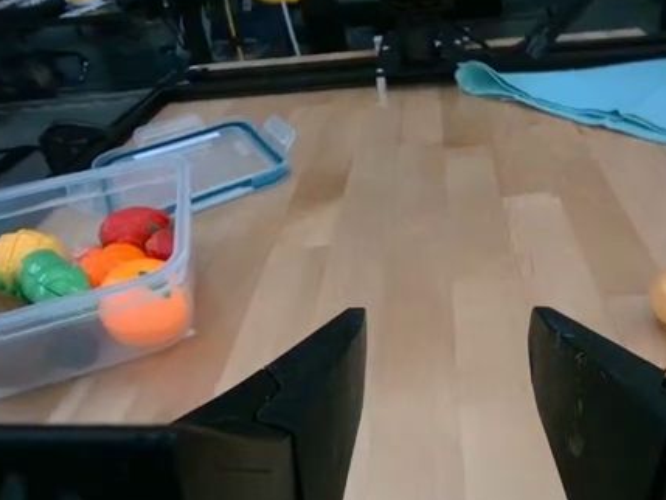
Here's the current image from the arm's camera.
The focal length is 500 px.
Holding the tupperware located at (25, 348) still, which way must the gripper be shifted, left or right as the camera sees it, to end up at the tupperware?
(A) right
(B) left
B

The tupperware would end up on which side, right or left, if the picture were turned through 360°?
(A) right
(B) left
B

